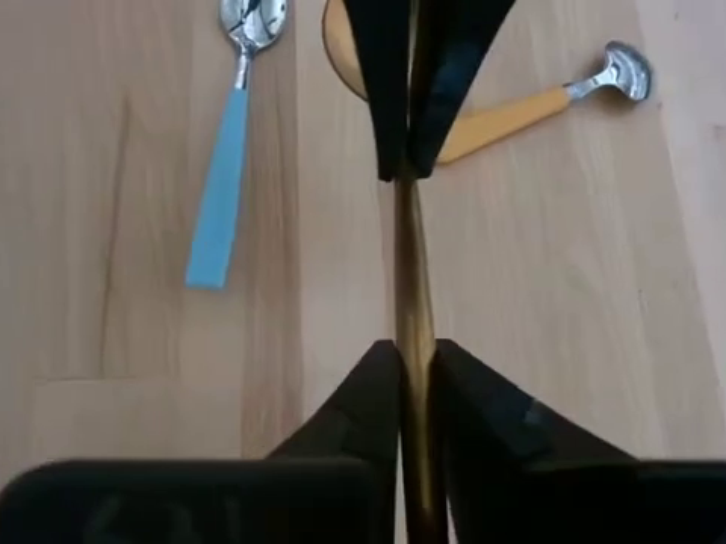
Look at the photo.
the orange-handled spoon at <521, 112> range from camera: 26 cm
depth order the point at <389, 452> vs the point at <254, 268> - farther: the point at <254, 268>
nearer item, the point at <428, 348> vs the point at <263, 446>: the point at <428, 348>
camera-to-point at <321, 316> distance: 20 cm
estimated depth of the point at <217, 324>: 19 cm
the orange-handled spoon at <521, 112> / the point at <321, 316> distance: 15 cm
